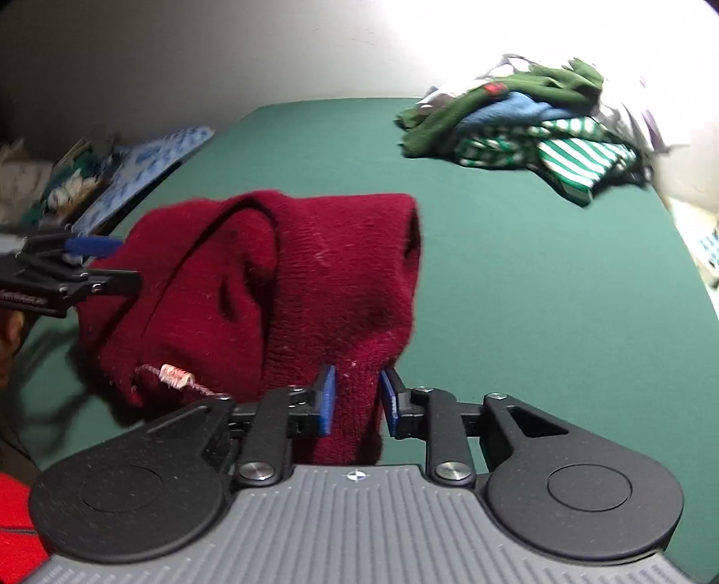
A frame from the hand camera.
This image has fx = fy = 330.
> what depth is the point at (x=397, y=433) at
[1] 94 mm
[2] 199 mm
1
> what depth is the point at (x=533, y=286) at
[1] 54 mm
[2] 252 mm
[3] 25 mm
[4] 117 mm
2
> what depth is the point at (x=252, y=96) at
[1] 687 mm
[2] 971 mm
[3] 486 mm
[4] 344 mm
1
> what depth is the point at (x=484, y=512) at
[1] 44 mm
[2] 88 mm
1
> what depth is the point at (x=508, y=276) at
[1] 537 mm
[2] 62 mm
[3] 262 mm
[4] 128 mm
3
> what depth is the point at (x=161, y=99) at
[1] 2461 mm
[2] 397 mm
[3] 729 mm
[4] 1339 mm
3
